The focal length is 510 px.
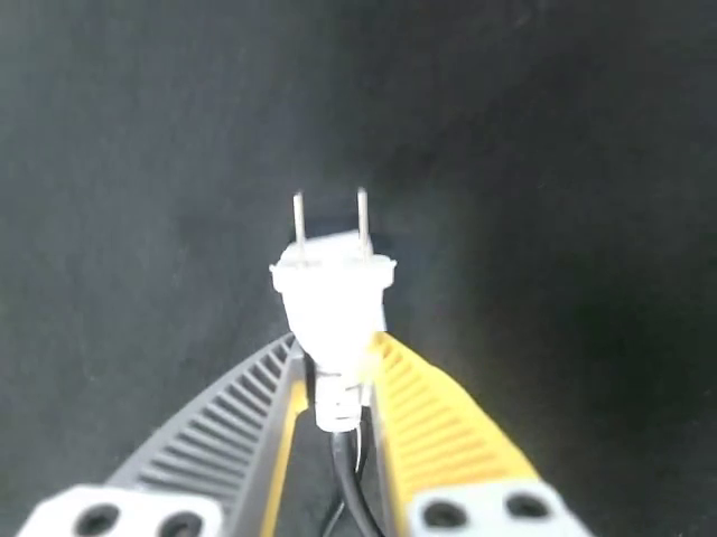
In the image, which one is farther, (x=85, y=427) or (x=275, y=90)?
(x=85, y=427)

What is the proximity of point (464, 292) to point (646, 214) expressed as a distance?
6.4cm

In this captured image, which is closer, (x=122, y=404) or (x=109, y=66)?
(x=109, y=66)

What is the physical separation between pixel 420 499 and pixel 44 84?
174mm

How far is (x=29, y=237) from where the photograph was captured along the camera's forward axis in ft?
0.603

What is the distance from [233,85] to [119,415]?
133 mm

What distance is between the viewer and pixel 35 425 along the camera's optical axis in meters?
0.203

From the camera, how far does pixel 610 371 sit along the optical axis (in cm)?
18.2

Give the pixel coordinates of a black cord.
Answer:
[347,487]

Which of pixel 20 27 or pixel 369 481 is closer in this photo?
pixel 20 27

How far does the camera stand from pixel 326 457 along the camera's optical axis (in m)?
0.199

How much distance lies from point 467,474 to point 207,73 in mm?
143

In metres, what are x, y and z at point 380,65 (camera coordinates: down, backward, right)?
(-0.062, -0.162, 0.011)

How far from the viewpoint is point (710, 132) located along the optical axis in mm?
161

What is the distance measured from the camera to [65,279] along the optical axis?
0.613 feet

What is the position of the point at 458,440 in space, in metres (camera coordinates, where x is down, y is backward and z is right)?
(0.030, -0.085, 0.019)

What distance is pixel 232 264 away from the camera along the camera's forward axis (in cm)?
18.1

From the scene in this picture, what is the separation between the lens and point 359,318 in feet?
0.403
